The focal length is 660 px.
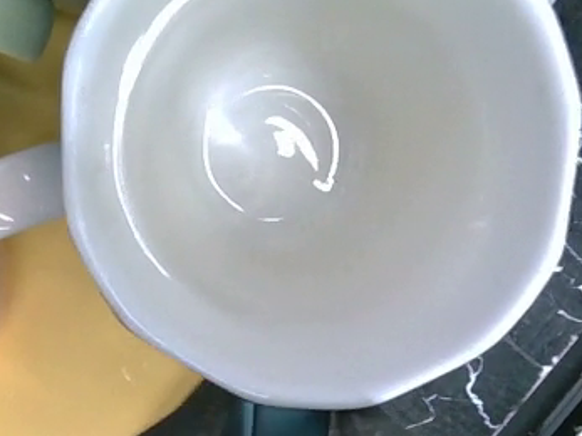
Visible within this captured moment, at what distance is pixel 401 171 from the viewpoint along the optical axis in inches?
4.75

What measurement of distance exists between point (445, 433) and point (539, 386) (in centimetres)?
4.0

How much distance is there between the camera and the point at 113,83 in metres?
0.10

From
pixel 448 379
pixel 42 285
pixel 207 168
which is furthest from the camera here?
pixel 448 379

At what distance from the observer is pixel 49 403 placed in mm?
211

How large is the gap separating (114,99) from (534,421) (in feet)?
0.68

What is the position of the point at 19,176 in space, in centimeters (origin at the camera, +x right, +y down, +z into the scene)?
(-5.3, -0.8, 12.9)

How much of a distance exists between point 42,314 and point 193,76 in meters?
0.12

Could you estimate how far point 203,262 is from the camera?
115 millimetres

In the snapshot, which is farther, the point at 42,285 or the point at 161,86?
the point at 42,285

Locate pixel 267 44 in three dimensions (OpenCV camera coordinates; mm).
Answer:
(-4, -30, 118)

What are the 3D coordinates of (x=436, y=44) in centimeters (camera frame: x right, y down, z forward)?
(2.4, -2.8, 11.1)

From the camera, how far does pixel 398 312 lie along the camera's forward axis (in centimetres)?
11.2

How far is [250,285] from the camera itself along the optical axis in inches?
4.63

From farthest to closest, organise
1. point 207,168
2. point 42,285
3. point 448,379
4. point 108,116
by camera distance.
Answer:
1. point 448,379
2. point 42,285
3. point 207,168
4. point 108,116

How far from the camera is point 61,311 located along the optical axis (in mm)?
209

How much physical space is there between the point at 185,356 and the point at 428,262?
4.5 cm

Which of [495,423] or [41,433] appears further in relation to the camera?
[495,423]

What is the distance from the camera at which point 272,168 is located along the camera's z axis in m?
0.13

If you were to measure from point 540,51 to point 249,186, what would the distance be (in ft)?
0.18

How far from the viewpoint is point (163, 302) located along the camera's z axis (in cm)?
10.6
